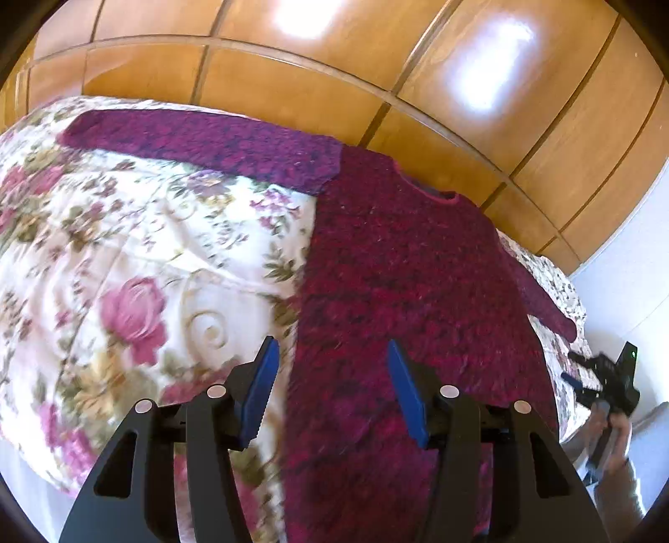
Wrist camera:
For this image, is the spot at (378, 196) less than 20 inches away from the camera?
yes
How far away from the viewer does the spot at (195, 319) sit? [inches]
approx. 6.5 inches
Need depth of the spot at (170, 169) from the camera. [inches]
approx. 9.4 inches
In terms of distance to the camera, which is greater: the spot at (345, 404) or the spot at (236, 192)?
the spot at (236, 192)
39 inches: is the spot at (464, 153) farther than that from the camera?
no
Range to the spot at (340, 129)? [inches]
approx. 20.2 inches
